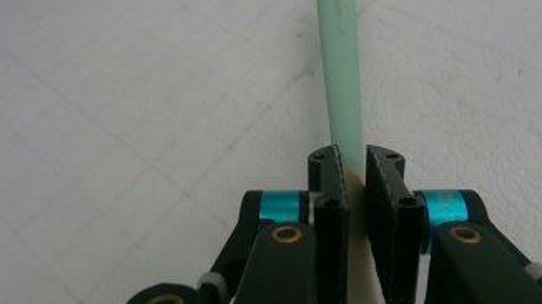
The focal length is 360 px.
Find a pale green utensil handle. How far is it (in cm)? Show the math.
Location: (336, 32)
Endpoints: (325, 69), (358, 67)
Size in pixels = √((358 − 325)² + (69 − 67)²) = 33 px
True size ≈ 1.4 cm
Distance from the camera = focal length × true size / size in pixels = 360 × 1.4 / 33 = 15.3 cm
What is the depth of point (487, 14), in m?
0.169
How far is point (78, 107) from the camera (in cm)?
15.5
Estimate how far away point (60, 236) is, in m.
0.127
